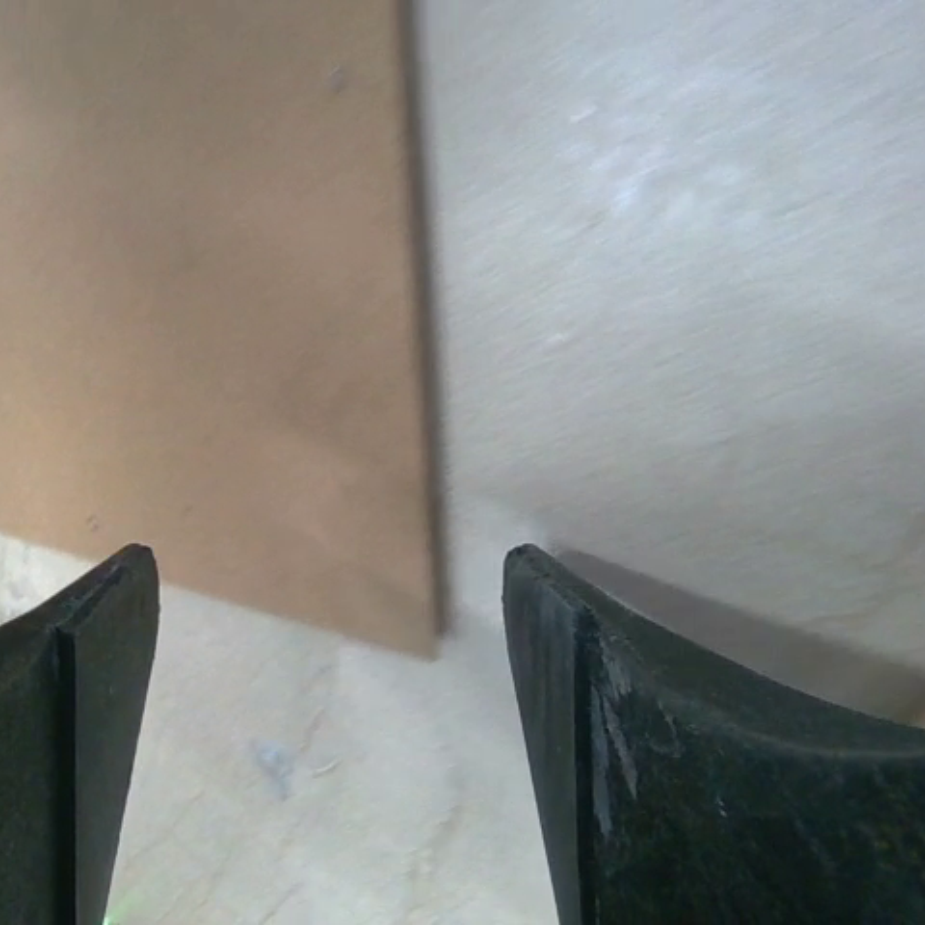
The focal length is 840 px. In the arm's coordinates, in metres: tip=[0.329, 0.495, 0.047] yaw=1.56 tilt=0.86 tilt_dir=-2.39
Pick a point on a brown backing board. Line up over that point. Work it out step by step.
Brown backing board: at (81, 193)
Spot straight below the gripper: (412, 521)
Offset right in the image ≈ -0.098 m
Offset up in the image ≈ 0.064 m
Image right, in the arm's axes = (cos(yaw), sin(yaw)) = (cos(1.56), sin(1.56)) = (0.011, 1.000)
Image up, in the arm's axes = (-sin(yaw), cos(yaw)) = (-1.000, 0.011)
Move = offset right · image right + offset up · image up = -0.098 · (0.011, 1.000) + 0.064 · (-1.000, 0.011) = (-0.065, -0.097) m
New position = tip + move = (0.329, 0.495) + (-0.065, -0.097) = (0.264, 0.398) m
Distance to move = √((-0.065)² + (-0.097)²) = 0.117 m
Lined up before moving (within 0.02 m)? 0.117 ≥ 0.02, so no
